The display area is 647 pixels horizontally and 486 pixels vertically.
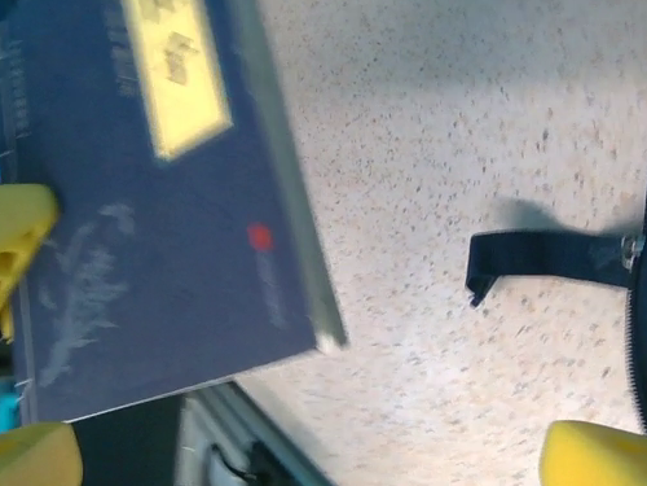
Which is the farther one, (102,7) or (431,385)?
(431,385)

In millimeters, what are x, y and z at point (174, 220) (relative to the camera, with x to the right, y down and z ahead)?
(-50, -7, 167)

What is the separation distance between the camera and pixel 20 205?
0.19m

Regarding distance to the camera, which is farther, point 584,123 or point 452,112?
point 452,112

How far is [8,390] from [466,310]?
0.56 m

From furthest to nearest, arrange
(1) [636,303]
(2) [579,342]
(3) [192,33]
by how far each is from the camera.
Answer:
(2) [579,342]
(1) [636,303]
(3) [192,33]

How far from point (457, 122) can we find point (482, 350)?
14.3cm

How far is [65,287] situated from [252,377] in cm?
38.9

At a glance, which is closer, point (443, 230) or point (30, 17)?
point (30, 17)

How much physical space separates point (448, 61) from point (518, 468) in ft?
0.82

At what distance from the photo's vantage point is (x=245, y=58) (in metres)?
0.16

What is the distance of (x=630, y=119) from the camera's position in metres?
0.24

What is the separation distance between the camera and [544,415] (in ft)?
0.90

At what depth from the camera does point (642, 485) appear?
0.07 metres

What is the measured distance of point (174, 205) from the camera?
0.17 meters

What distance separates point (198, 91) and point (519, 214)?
19.7 centimetres

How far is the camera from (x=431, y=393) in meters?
0.34

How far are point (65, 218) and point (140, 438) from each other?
0.61 m

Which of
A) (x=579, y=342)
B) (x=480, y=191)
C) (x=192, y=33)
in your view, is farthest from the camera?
(x=480, y=191)

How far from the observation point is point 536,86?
0.28 meters

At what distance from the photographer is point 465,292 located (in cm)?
31.9

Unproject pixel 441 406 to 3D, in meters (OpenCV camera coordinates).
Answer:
(0.077, 0.107, 0.331)

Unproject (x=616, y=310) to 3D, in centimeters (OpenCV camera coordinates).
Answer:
(14.0, 3.2, 24.5)
